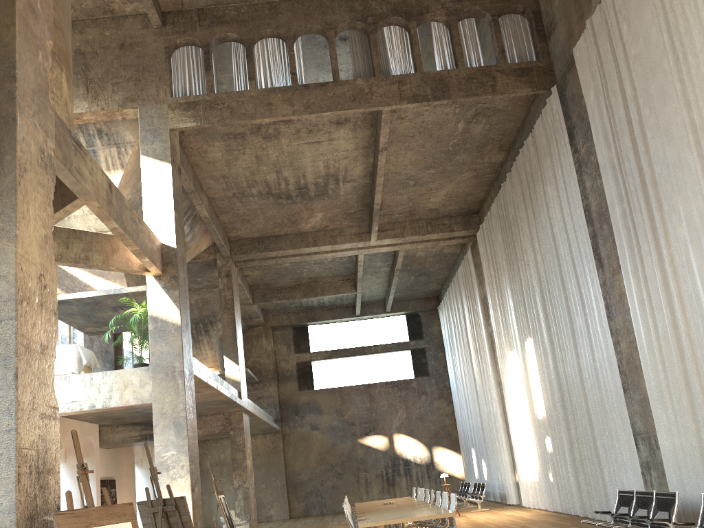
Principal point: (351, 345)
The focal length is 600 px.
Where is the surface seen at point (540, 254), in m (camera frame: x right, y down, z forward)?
(4.36, -2.12, 13.96)

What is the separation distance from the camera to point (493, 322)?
18.8 m

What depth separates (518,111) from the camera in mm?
14135

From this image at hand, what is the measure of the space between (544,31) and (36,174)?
11.5m

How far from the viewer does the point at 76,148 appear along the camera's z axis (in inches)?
315

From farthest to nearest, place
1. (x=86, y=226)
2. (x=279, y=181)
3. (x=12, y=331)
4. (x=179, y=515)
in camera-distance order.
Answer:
(x=279, y=181) > (x=86, y=226) > (x=179, y=515) > (x=12, y=331)

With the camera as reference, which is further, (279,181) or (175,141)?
(279,181)

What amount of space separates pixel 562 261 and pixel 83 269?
422 inches

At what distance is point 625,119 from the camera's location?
9.51 meters

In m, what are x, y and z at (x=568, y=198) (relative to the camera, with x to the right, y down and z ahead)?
(4.35, -2.96, 12.13)

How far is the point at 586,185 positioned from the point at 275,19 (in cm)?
730

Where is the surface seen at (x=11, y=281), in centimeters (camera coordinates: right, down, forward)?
(-246, -46, 436)

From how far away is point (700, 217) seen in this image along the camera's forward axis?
26.1 ft

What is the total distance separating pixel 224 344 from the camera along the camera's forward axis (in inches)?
738

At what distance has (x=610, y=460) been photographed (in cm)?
1149

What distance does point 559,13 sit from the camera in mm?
11944

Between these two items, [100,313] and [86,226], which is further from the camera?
[100,313]

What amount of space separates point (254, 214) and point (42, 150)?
13.0 meters

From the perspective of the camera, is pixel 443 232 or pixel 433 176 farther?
pixel 443 232

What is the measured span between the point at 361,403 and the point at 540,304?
14.7 m

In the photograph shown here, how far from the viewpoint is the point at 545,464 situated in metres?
15.3

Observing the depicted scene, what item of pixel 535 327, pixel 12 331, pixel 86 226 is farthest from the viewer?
pixel 535 327

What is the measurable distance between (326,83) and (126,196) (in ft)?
16.9
